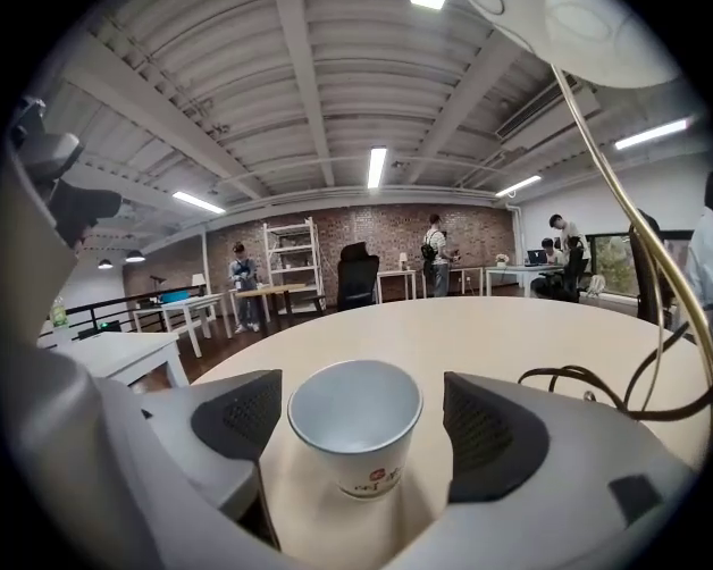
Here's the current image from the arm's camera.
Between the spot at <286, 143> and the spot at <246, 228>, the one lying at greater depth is the spot at <246, 228>.
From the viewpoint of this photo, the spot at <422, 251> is 8.9 feet away.
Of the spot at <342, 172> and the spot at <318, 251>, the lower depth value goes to the spot at <342, 172>.
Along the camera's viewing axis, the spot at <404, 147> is 8.6 feet out.
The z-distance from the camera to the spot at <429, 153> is 7.9 feet.
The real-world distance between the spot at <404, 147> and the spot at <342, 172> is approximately 4.5 feet.
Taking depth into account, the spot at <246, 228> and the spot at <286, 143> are 8.4 feet apart.
